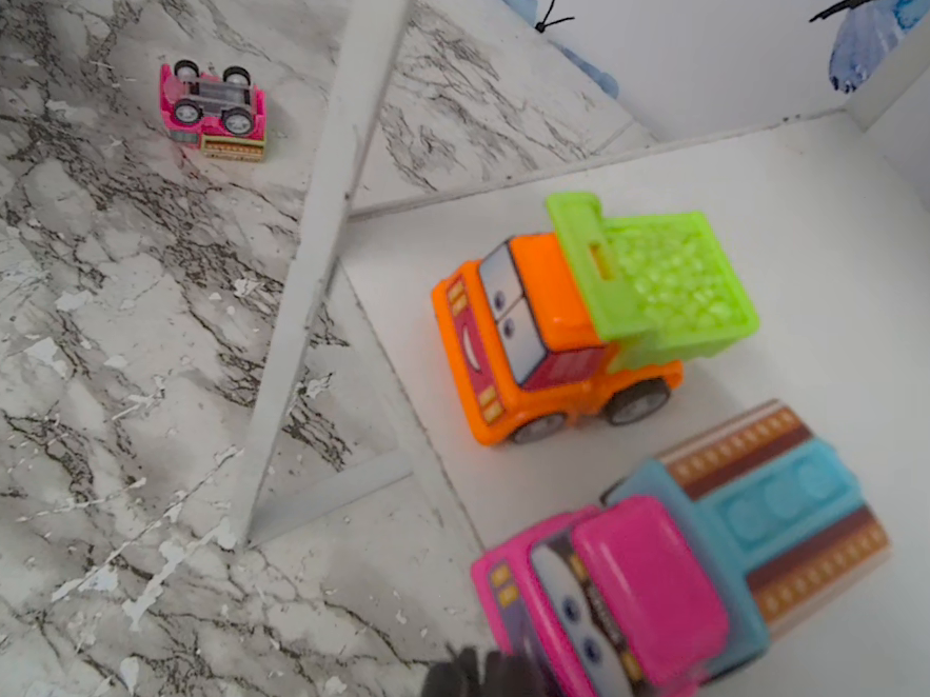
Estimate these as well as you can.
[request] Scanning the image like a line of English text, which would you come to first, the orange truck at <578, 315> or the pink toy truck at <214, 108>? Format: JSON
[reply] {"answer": "the pink toy truck"}
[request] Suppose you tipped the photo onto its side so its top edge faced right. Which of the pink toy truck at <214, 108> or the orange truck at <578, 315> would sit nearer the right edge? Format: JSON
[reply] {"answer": "the pink toy truck"}
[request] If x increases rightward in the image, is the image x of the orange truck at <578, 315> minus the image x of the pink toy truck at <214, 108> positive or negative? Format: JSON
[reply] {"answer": "positive"}
